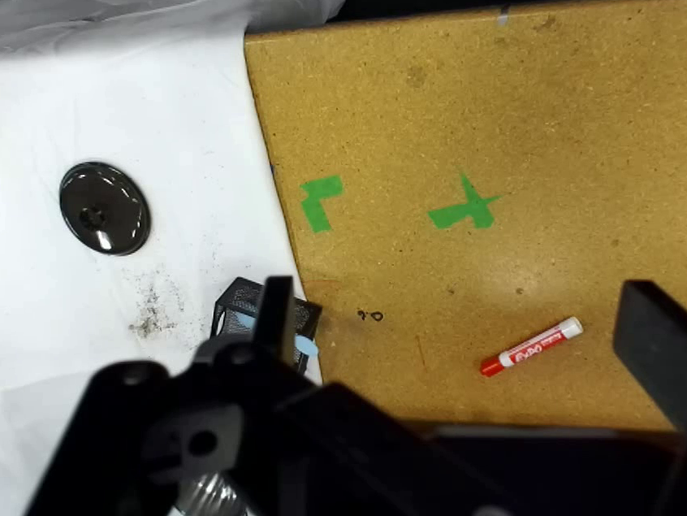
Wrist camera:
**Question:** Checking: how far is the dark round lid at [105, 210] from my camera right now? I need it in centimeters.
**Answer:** 72.1cm

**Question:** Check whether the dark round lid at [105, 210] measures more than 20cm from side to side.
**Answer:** no

